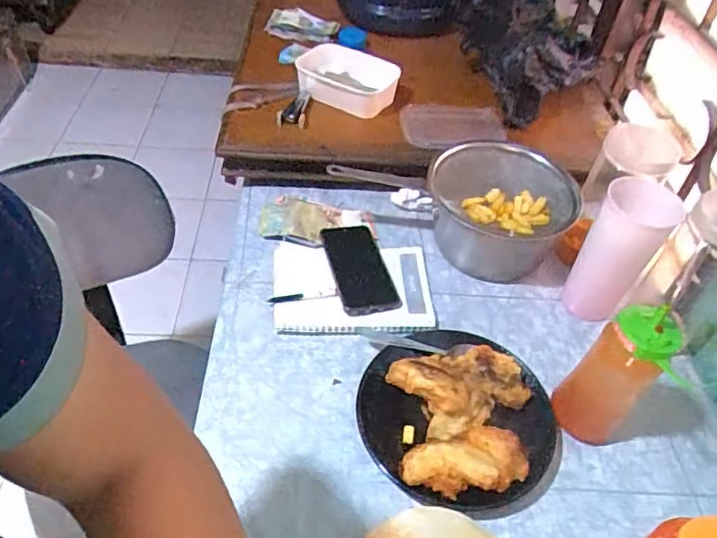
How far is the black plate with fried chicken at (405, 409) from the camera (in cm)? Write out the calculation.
Edges: (357, 427), (558, 427)
Actual size across the view: about 22.7 cm
Apparent size = 558 - 357 = 201 px
Focal length: about 570 px
Depth = focal length * actual size / apparent size = 570 * 22.7 / 201 = 64.4 cm
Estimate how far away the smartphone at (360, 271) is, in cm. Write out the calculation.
Edges: (344, 226), (375, 313)
Actual size across the view: about 12.9 cm
Apparent size = sqrt((375 - 344)^2 + (313 - 226)^2) = 92 px
Depth = focal length * actual size / apparent size = 570 * 12.9 / 92 = 79.9 cm
